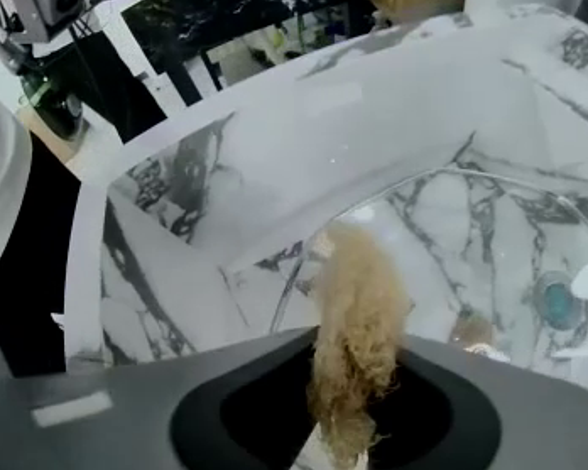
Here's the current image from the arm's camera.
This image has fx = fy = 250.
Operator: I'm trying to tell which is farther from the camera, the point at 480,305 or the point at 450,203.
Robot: point at 450,203
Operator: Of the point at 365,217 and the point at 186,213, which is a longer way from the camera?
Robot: point at 365,217
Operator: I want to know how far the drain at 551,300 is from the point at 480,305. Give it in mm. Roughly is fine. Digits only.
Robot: 79
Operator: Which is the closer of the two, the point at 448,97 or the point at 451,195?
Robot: point at 448,97
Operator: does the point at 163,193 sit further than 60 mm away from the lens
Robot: yes
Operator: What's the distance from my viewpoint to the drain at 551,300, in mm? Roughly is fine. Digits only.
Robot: 169
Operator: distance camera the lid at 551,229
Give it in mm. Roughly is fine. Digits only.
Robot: 182
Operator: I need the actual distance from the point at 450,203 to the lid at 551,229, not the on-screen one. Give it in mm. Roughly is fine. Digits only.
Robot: 116
